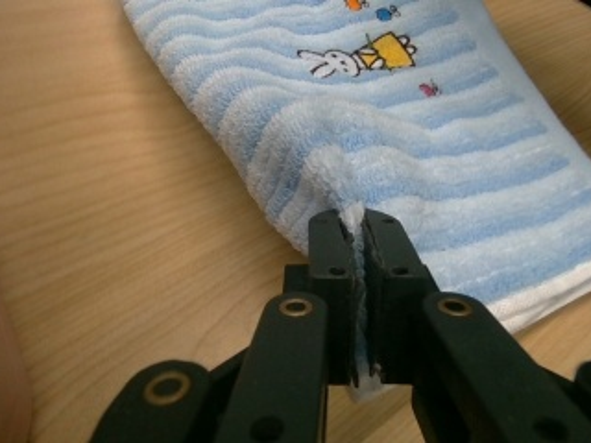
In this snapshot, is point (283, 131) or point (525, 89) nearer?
point (283, 131)

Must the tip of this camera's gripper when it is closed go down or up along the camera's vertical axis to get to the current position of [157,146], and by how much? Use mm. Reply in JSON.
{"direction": "up", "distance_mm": 37}

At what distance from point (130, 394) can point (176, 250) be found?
0.294ft

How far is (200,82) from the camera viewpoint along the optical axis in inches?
6.07

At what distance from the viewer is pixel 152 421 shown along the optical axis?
0.050m

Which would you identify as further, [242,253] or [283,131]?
[242,253]

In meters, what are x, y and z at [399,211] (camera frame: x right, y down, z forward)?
(0.036, -0.003, 0.137)

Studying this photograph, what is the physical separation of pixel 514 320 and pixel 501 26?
233 millimetres

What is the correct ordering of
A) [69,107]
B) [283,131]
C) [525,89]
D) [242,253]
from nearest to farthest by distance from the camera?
[283,131] → [242,253] → [69,107] → [525,89]

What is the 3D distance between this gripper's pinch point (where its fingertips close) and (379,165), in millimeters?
44

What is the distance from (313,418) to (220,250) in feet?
0.331

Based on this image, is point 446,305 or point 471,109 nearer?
point 446,305

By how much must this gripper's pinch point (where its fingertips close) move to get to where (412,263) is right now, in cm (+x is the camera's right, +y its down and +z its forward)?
(1.0, 0.2, -3.2)

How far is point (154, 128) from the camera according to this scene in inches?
6.80

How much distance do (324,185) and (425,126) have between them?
0.307 feet

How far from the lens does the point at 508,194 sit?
6.57 inches

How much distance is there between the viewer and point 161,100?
0.184m

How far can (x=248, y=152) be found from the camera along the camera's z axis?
13.2 centimetres

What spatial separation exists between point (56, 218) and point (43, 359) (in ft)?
0.163

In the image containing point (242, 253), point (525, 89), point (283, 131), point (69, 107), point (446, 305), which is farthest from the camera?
point (525, 89)

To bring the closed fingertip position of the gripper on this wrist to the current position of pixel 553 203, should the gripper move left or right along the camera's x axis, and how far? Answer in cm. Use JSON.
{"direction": "right", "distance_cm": 9.6}

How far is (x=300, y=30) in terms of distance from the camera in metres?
0.208

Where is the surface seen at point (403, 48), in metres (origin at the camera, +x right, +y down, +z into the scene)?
(0.056, -0.090, 0.206)

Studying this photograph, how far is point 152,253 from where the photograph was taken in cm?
13.9

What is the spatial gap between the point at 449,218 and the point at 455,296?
91 mm

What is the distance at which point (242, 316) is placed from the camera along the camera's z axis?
0.129 meters

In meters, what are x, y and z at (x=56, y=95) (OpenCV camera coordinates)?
(-0.104, -0.055, 0.176)
